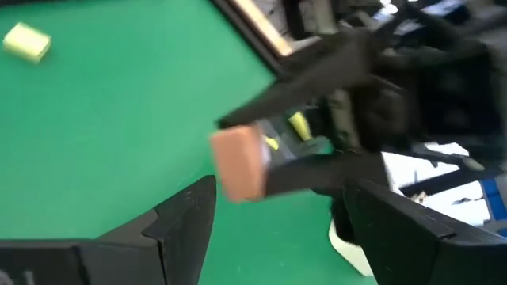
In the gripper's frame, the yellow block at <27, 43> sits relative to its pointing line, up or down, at 66mm up.
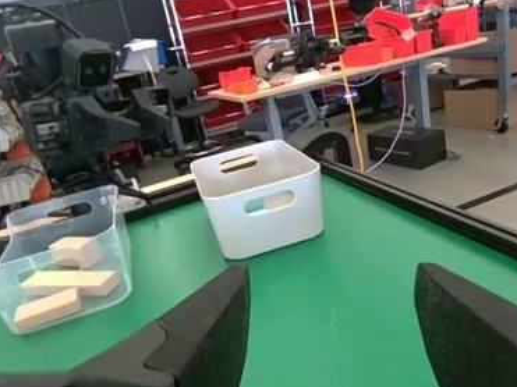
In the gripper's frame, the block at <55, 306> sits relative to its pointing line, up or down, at 191mm down.
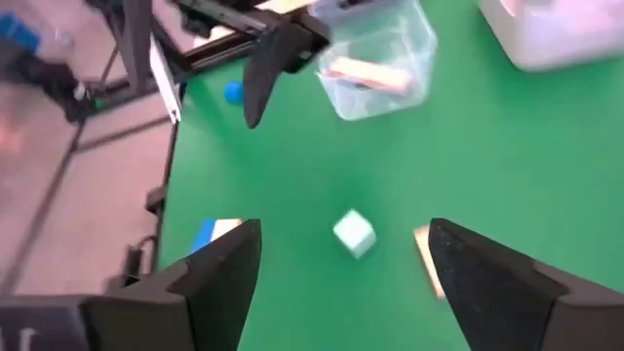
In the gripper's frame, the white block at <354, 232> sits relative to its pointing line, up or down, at 100mm down.
